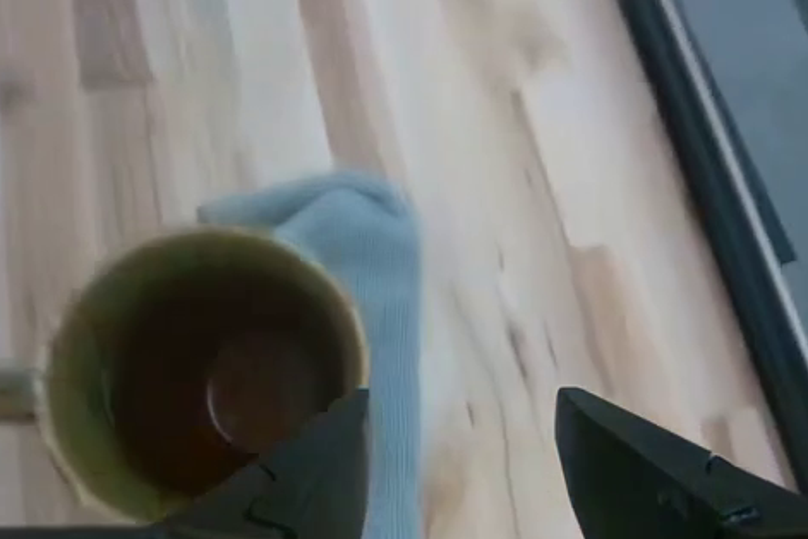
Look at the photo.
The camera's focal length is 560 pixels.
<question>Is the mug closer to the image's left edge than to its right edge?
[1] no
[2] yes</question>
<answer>[2]</answer>
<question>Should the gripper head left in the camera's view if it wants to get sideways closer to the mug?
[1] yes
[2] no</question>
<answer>[1]</answer>
